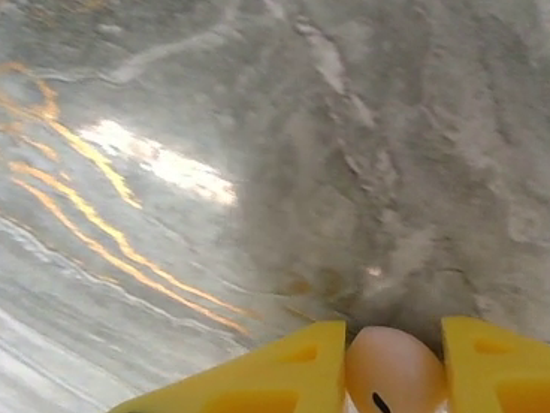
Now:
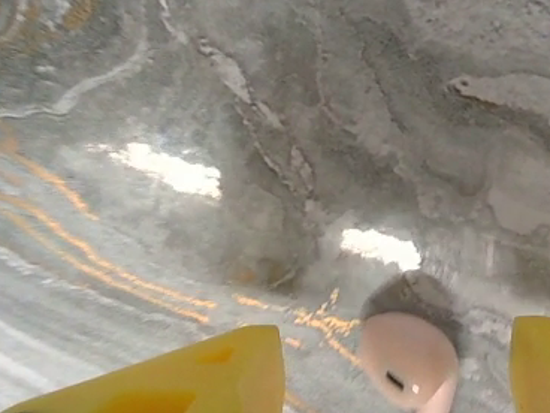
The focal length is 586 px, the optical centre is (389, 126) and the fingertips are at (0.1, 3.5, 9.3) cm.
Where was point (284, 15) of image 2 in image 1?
[401, 1]
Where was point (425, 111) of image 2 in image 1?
[535, 125]
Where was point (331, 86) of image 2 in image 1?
[438, 86]
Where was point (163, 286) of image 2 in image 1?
[203, 289]
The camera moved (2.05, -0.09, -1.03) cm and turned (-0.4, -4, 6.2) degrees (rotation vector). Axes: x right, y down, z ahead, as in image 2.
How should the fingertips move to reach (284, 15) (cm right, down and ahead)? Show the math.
Match in image 1: (401, 1)
Lens distortion: small
With the camera's turn undone = (401, 1) rotated by (0.4, 4, -6.2) degrees = (428, -6)
Parallax in x = 428 − 284 = 144 px
Pixels from centre = 428 − 389 = 39 px
Depth = (focal length × move right − pixels from centre × move ahead) ÷ parallax = (586 × 2.05 − 39 × (-1.03)) ÷ 144 = (1201.3 − (-40.17)) ÷ 144 = 1241.47 ÷ 144 = 8.6 cm
Right of the camera = (x − centre x) × depth ÷ focal length = (284 − 389) × 8.6 ÷ 586 = -1.5 cm
Down from the camera = (y − centre y) × depth ÷ focal length = (15 − 126) × 8.6 ÷ 586 = -1.6 cm
Offset = (right, down, depth) − fingertips = (-1.5, -1.6, 8.6) − (0.1, 3.5, 9.3) = (-1.6, -5.1, -0.7) cm
Would the fingertips close on that exact spot? no
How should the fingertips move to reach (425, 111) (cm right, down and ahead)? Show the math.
Match in image 1: (535, 125)
Lens distortion: small
With the camera's turn undone = (535, 125) rotated by (0.4, 4, -6.2) degrees = (578, 103)
Parallax in x = 578 − 425 = 153 px
Pixels from centre = 578 − 389 = 189 px
Depth = (focal length × move right − pixels from centre × move ahead) ÷ parallax = (586 × 2.05 − 189 × (-1.03)) ÷ 153 = (1201.3 − (-194.67)) ÷ 153 = 1395.97 ÷ 153 = 9.1 cm
Right of the camera = (x − centre x) × depth ÷ focal length = (425 − 389) × 9.1 ÷ 586 = 0.6 cm
Down from the camera = (y − centre y) × depth ÷ focal length = (111 − 126) × 9.1 ÷ 586 = -0.2 cm
Offset = (right, down, depth) − fingertips = (0.6, -0.2, 9.1) − (0.1, 3.5, 9.3) = (0.5, -3.7, -0.2) cm
Would the fingertips close on that exact spot? no
